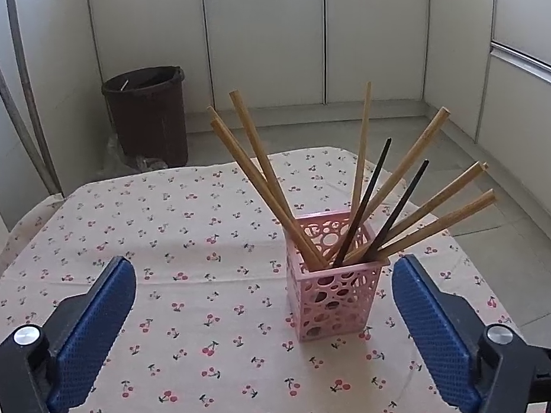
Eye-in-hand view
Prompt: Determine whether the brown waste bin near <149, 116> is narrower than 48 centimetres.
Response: yes

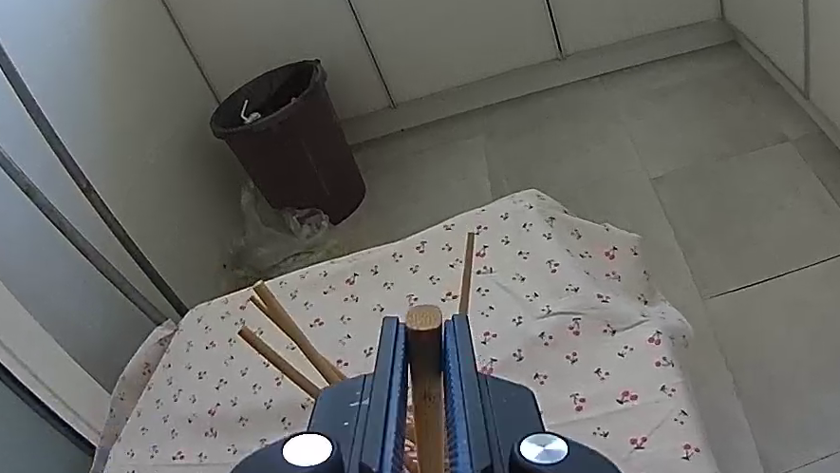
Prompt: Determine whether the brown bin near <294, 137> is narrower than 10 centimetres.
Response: no

